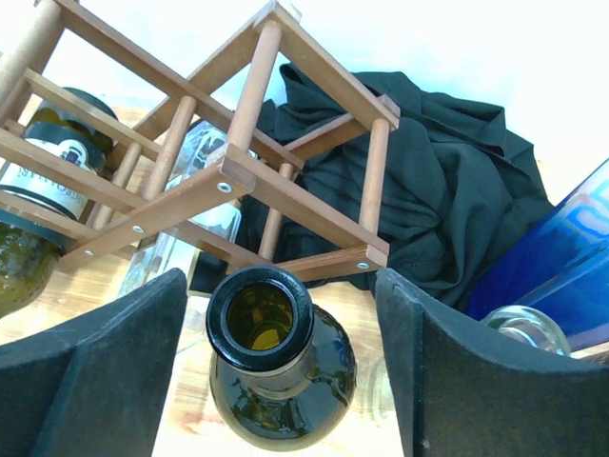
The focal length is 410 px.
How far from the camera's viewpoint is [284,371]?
0.373 feet

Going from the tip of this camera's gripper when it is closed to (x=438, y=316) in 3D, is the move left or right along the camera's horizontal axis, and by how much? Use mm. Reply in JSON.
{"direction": "right", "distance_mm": 41}

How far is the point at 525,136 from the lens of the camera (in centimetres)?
48.4

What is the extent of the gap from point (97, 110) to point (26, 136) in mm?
72

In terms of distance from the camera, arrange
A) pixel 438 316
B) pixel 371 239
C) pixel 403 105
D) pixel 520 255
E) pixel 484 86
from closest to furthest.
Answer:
pixel 438 316 → pixel 371 239 → pixel 520 255 → pixel 403 105 → pixel 484 86

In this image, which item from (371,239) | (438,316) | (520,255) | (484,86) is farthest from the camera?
(484,86)

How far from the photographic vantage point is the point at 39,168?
0.235 m

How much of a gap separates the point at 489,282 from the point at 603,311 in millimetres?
112

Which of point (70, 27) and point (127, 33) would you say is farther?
point (127, 33)

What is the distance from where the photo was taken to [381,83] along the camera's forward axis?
1.350 feet

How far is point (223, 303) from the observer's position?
114mm

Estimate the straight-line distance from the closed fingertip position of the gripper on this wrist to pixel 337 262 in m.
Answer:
0.116

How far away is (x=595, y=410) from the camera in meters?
0.046

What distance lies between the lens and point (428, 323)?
94 millimetres

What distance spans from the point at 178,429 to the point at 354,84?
0.323 meters

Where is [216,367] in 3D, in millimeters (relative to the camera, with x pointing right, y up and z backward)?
(-44, -70, -204)

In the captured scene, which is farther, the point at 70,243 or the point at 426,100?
the point at 426,100

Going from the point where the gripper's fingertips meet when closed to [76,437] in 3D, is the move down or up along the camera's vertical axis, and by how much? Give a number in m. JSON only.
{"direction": "down", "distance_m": 0.021}

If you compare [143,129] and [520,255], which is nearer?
[520,255]

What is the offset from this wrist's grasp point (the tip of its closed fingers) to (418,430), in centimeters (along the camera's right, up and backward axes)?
(3.6, -3.1, 4.9)

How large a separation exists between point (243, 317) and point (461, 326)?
0.204 feet

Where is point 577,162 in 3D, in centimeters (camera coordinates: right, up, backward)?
(31.8, 7.7, -47.8)

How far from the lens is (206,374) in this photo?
380 mm

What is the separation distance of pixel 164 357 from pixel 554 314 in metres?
0.224

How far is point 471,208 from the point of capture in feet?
1.076

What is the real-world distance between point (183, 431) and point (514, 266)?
0.999ft

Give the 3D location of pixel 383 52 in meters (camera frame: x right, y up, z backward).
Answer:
(0.081, 0.182, -0.423)
